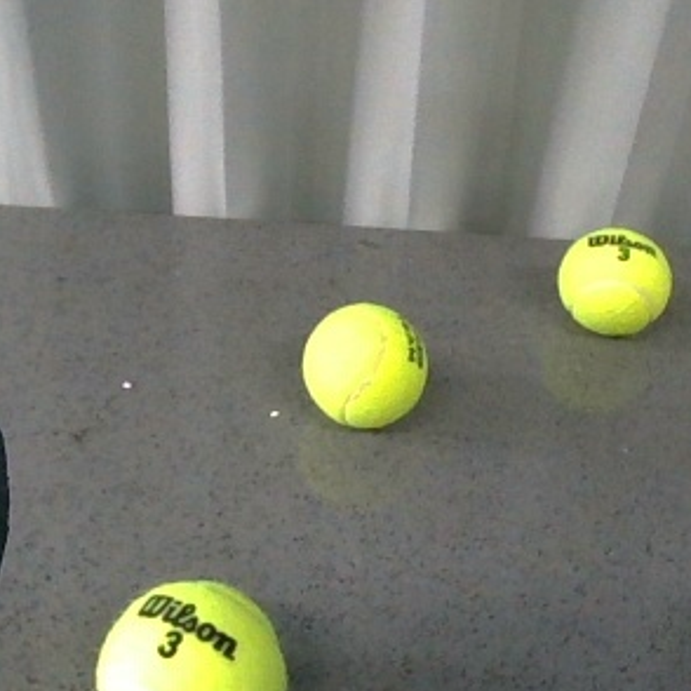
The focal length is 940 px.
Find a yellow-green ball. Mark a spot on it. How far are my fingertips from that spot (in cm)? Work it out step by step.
Where the fingertips would meet: pixel (379, 469), depth ≈ 10.2 cm
Yellow-green ball: pixel (614, 269), depth ≈ 57.4 cm
Ahead = object depth - fingertip depth = 57.4 - 10.2 = 47.2 cm
Right of the fingertips ≈ 18.5 cm
Down from the fingertips ≈ -2.3 cm
Total distance = √(ahead² + right² + down²) = √(47.2² + 18.5² + (-2.3)²) = 50.7 cm
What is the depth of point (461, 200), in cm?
71.1
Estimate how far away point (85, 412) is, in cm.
51.2
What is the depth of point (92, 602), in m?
0.404
